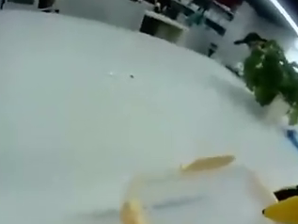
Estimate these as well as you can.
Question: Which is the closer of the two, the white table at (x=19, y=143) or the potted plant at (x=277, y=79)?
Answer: The white table.

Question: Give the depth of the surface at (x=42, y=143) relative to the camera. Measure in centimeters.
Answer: About 22.2 centimeters.

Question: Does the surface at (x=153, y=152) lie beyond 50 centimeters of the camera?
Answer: No.

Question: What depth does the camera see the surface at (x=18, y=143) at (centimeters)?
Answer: About 20.5 centimeters.

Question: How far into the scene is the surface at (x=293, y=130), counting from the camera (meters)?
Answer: About 0.721 meters.

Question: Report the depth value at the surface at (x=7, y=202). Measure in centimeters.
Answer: About 14.4 centimeters.

